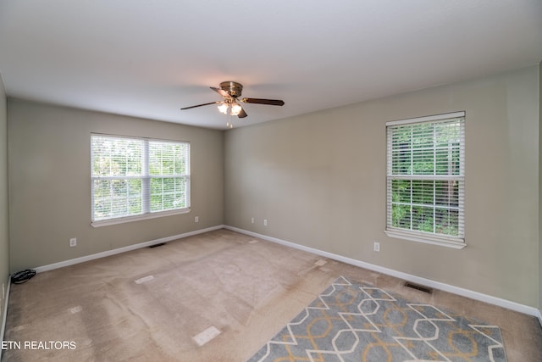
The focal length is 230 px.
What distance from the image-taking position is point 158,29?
5.46 feet

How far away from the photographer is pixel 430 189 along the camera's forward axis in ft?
9.68

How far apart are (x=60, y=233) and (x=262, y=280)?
126 inches

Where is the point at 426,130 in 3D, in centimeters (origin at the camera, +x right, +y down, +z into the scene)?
(198, -64, 295)

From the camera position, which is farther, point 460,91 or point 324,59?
point 460,91

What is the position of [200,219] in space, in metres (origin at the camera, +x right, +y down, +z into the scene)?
(-1.65, 0.89, 5.41)

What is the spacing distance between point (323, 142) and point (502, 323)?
2948 mm

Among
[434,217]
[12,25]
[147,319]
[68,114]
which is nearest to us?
[12,25]

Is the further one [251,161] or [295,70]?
[251,161]

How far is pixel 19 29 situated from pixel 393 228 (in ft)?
13.9

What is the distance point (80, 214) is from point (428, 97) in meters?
5.37

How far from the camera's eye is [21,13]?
1487 mm

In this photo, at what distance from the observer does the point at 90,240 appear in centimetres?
386

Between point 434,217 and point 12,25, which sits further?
point 434,217

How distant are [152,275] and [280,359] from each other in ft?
7.39

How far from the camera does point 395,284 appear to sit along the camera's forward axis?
118 inches

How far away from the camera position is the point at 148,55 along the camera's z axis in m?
2.04

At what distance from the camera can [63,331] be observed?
2146 millimetres

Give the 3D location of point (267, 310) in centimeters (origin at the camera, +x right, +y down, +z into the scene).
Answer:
(-4, 138, 247)

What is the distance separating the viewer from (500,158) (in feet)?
8.12

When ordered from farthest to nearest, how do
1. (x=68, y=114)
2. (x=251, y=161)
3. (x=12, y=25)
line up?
(x=251, y=161) > (x=68, y=114) > (x=12, y=25)

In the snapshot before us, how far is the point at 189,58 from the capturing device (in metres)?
2.09

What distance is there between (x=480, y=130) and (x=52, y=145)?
5.67 m
